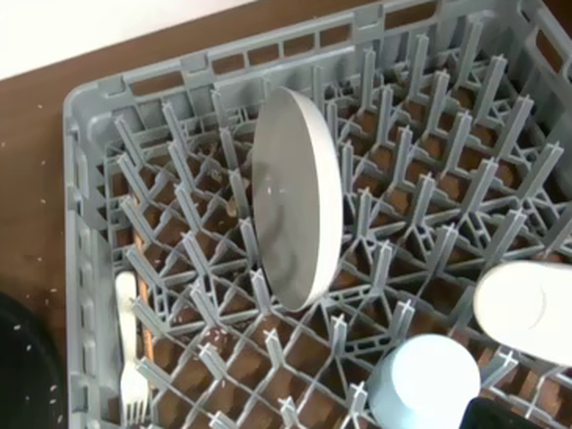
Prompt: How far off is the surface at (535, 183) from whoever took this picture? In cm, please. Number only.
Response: 52.2

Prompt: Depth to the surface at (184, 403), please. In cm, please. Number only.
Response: 45.0

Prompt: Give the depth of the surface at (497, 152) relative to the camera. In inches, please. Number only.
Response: 22.0

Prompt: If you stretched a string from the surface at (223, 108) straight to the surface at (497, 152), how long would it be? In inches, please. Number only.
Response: 11.6

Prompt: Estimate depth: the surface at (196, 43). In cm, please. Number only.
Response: 71.1

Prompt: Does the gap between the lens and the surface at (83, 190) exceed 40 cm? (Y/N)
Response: Y

